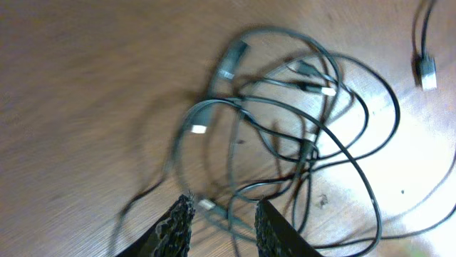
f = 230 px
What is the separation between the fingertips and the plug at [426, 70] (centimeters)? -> 27.0
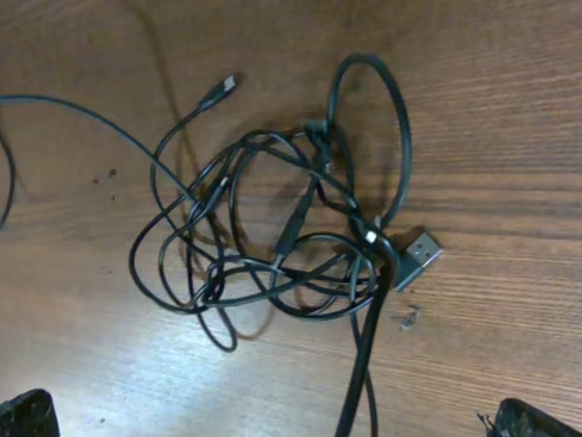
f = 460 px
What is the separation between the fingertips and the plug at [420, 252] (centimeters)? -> 15.3
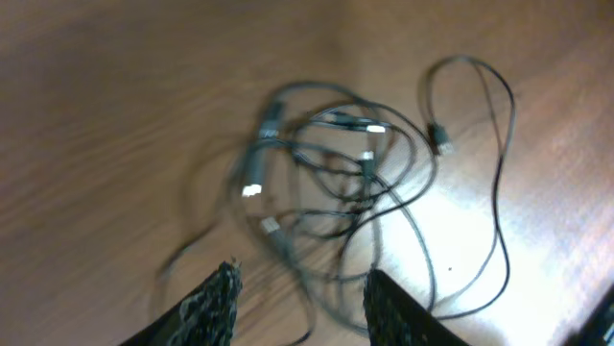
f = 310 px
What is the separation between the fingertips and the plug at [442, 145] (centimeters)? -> 28.7
